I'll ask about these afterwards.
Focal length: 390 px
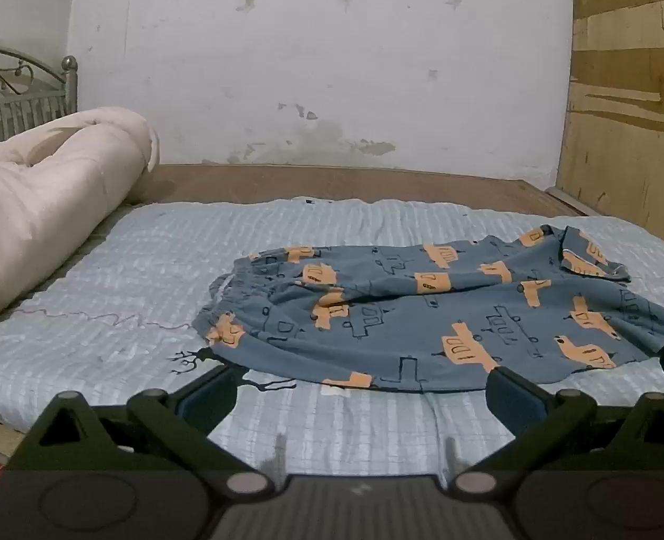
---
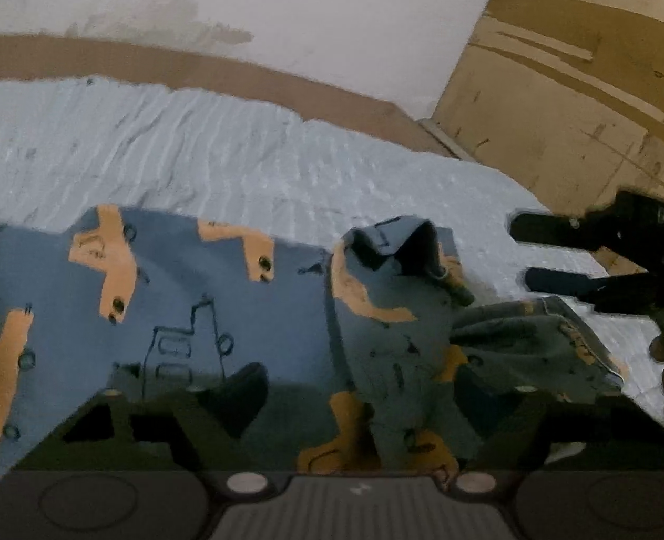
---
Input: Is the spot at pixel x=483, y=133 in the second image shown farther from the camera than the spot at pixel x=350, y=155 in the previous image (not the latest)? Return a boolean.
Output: False
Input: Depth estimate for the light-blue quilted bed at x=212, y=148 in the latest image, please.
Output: 1.3 ft.
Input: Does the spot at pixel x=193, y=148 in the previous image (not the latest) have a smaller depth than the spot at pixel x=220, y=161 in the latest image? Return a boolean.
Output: False
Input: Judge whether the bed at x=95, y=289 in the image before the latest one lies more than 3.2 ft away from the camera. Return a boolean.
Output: False
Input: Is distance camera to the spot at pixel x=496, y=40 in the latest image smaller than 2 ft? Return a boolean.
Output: False
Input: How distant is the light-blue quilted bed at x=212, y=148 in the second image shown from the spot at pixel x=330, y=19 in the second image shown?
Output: 3.5 ft.
